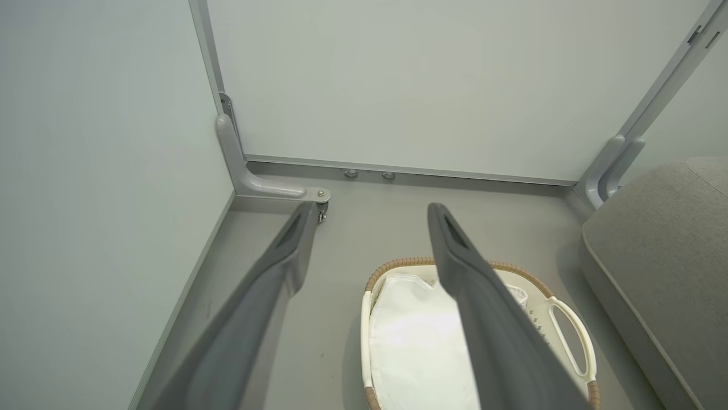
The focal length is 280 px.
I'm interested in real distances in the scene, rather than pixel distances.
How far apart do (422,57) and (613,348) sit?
0.671m

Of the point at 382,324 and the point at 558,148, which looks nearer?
the point at 382,324

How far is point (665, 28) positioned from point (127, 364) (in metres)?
1.044

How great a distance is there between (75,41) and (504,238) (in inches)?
31.16

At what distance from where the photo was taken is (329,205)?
2.323 ft

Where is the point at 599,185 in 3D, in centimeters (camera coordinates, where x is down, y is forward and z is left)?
(-2.6, 75.9, -64.8)

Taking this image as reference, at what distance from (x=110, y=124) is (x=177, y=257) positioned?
213 mm

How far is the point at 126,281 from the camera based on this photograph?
304mm

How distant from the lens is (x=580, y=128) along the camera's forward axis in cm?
66.6

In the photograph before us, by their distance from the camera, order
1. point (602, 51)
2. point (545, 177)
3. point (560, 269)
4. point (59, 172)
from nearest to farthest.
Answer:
point (59, 172)
point (602, 51)
point (560, 269)
point (545, 177)

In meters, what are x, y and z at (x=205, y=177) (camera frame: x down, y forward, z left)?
(-0.031, 0.471, 0.275)

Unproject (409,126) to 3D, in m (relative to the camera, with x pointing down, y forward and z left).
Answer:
(-0.160, 0.652, -0.102)

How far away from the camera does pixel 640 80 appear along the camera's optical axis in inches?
23.08

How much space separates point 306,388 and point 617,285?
56.4 cm

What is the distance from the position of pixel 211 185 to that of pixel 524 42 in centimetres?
65.0

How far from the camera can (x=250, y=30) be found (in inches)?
19.90

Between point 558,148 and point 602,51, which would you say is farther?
point 558,148

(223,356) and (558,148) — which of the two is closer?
(223,356)

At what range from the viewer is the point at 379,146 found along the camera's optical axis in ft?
2.245

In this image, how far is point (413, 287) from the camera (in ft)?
1.486

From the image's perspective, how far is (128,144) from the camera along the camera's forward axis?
293 millimetres

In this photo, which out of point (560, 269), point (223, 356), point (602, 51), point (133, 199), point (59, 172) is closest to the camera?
point (223, 356)

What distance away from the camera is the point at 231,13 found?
486 mm
